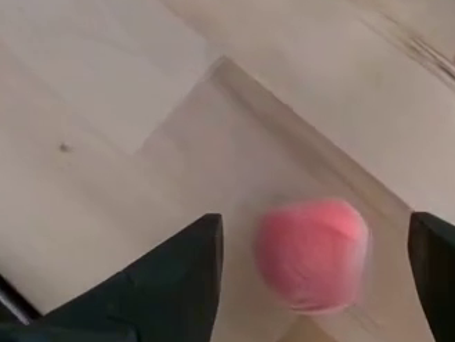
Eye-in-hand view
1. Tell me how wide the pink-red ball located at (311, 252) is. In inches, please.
My estimate is 1.1in.
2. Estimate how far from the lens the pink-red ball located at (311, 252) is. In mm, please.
That's 106mm.
